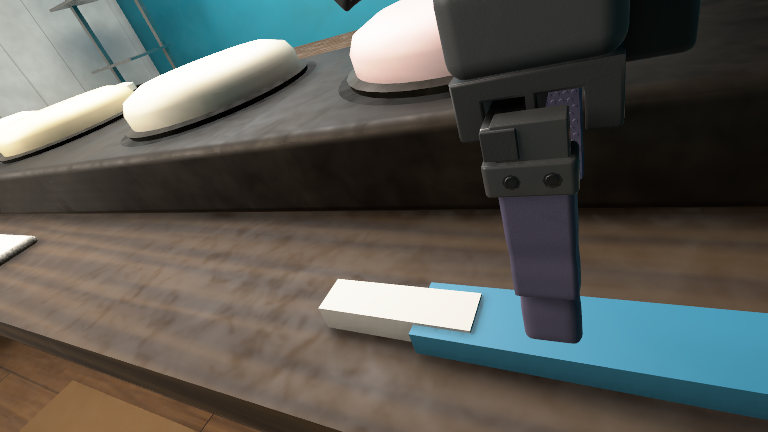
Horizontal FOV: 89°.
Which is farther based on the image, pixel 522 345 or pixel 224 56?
pixel 224 56

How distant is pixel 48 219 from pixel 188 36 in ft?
8.530

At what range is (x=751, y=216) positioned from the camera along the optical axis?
351 mm

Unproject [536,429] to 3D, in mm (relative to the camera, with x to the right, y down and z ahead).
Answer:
(101, 142, 262)

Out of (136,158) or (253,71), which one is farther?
(253,71)

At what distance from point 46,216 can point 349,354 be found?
42.67 inches

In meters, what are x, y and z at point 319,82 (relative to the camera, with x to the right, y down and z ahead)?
(-0.121, -0.250, 0.737)

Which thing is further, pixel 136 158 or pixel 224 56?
pixel 224 56

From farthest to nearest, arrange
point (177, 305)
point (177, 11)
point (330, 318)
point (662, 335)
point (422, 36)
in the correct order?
1. point (177, 11)
2. point (177, 305)
3. point (422, 36)
4. point (330, 318)
5. point (662, 335)

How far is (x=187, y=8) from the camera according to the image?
291.9 centimetres

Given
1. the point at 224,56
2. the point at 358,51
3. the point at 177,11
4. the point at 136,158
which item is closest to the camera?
the point at 358,51

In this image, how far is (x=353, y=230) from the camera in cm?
52.9

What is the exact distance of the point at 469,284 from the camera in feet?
1.266

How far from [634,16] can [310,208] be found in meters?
0.503

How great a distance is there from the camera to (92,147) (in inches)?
35.34

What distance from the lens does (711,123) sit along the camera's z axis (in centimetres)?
32.2

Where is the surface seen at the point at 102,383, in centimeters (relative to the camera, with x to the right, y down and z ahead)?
(-120.1, 71.5, 168.2)

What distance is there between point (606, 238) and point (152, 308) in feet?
1.797

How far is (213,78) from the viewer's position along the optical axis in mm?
718

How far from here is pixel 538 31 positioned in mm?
101

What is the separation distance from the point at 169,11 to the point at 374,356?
3.535 m

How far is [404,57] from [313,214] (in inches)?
10.28

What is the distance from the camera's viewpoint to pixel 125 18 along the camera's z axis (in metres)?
3.205
